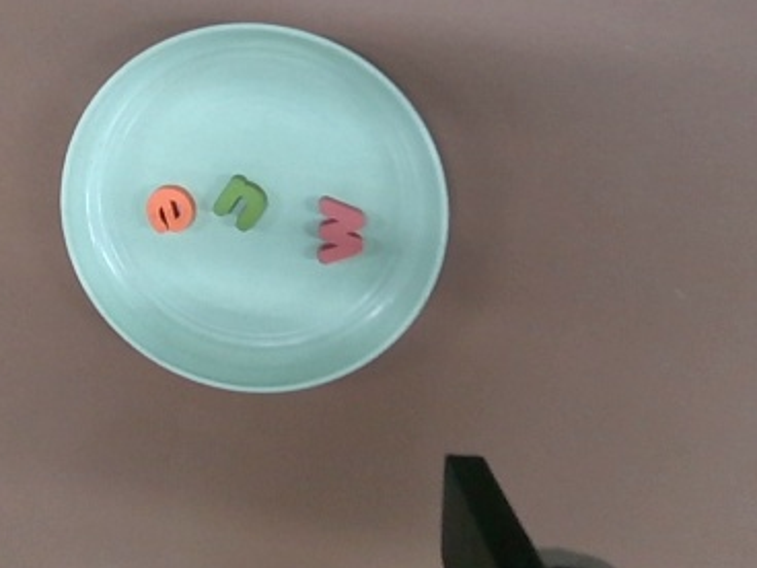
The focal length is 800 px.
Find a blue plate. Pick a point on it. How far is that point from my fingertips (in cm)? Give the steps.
Where the fingertips would meet: pixel (215, 470), depth ≈ 16.4 cm
Blue plate: pixel (270, 105), depth ≈ 40.7 cm
Forward = object depth - fingertip depth = 40.7 - 16.4 = 24.3 cm
Right of the fingertips ≈ 1.2 cm
Down from the fingertips ≈ -9.8 cm
Straight-line distance = sqrt(forward^2 + right^2 + down^2) = sqrt(24.3^2 + 1.2^2 + (-9.8)^2) = 26.2 cm
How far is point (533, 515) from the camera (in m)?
0.458
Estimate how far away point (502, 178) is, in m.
0.407
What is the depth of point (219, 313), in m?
0.441
